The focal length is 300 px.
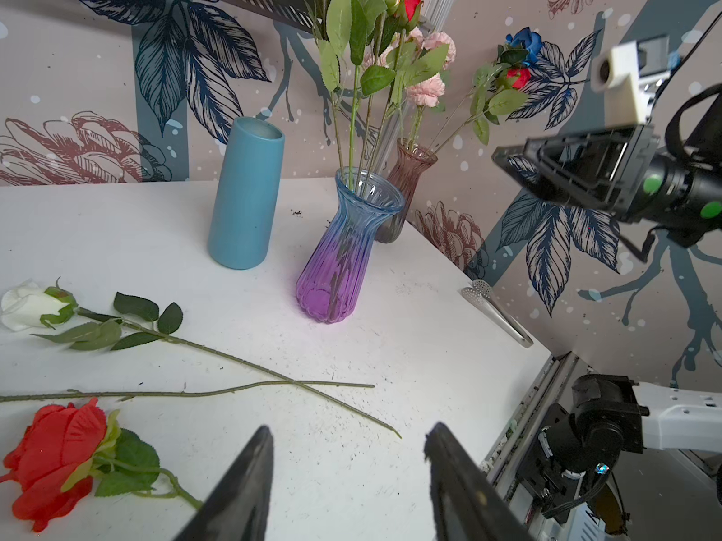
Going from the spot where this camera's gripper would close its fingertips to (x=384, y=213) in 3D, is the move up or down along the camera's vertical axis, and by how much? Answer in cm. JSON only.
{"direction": "up", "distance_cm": 12.3}

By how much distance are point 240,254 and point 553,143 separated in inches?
17.10

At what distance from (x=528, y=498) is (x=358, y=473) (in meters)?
0.251

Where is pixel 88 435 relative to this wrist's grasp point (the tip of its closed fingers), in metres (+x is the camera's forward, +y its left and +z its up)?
(0.165, 0.234, -0.086)

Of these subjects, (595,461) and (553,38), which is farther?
(553,38)

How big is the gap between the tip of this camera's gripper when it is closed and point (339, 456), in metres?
0.319

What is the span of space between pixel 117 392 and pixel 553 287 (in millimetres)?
825

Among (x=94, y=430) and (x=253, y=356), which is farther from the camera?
(x=253, y=356)

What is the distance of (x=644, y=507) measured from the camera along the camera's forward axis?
49.1cm

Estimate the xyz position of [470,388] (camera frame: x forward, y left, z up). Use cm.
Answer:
(53.5, -18.8, -18.9)

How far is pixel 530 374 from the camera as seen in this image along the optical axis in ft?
2.050

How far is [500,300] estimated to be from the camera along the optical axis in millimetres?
827

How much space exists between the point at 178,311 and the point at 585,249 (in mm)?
781

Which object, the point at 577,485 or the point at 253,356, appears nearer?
the point at 253,356

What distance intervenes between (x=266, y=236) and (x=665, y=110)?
0.716 meters

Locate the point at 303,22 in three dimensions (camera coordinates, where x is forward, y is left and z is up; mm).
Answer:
(465, 90, 363)

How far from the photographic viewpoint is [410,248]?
2.614 feet

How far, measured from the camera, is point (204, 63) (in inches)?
21.49

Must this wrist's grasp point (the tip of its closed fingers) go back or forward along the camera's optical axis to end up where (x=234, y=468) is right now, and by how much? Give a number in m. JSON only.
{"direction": "back", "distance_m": 0.021}

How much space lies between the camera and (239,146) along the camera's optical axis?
0.402 meters

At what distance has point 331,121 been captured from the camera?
32.08 inches

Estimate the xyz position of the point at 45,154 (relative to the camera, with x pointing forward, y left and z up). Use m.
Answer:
(0.471, 0.513, 0.176)

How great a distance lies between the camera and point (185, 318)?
415 millimetres

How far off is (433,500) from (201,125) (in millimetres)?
709

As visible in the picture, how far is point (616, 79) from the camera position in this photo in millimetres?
286

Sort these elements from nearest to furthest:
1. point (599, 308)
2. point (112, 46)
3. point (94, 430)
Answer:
point (94, 430), point (112, 46), point (599, 308)

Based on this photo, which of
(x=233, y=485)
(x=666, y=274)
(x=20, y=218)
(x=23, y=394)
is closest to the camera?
(x=233, y=485)
